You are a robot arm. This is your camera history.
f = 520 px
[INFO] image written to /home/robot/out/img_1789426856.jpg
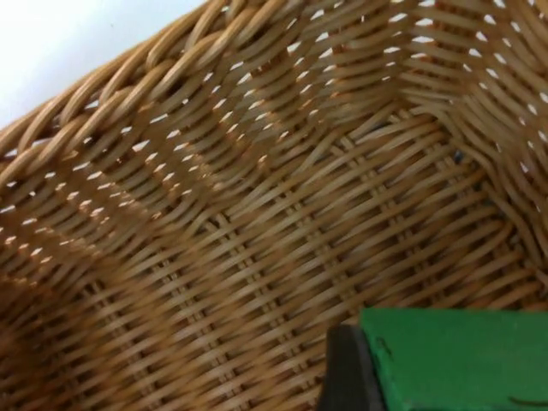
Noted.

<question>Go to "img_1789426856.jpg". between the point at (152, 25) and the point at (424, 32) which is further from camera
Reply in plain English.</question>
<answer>Looking at the point at (152, 25) and the point at (424, 32), the one further back is the point at (152, 25).</answer>
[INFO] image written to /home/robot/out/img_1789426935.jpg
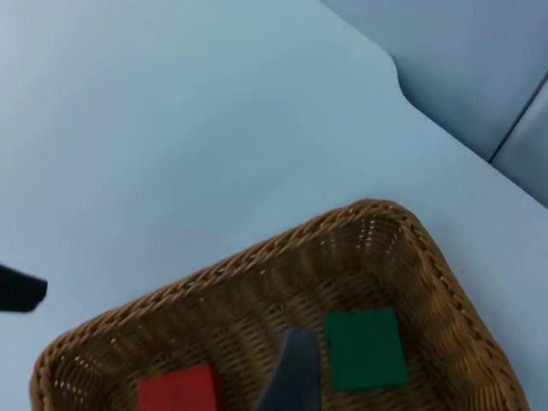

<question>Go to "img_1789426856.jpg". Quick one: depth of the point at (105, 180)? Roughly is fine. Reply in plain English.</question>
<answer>The point at (105, 180) appears at a camera distance of 15 cm.</answer>
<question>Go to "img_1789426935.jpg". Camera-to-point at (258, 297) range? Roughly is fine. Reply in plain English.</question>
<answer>The point at (258, 297) has a depth from the camera of 40 cm.</answer>
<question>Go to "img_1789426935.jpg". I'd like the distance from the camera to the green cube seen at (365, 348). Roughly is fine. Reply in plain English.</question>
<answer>The green cube seen at (365, 348) sits 35 cm from the camera.</answer>
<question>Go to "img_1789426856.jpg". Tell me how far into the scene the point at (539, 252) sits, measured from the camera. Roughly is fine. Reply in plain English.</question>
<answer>Seen from the camera, the point at (539, 252) lies at a depth of 16 cm.</answer>
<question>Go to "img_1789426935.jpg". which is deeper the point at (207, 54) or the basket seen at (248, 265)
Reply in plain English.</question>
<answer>Between the point at (207, 54) and the basket seen at (248, 265), the greater distance from the camera belongs to the point at (207, 54).</answer>
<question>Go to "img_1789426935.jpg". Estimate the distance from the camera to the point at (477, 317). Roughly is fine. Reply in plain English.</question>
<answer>The camera is separated from the point at (477, 317) by 35 cm.</answer>
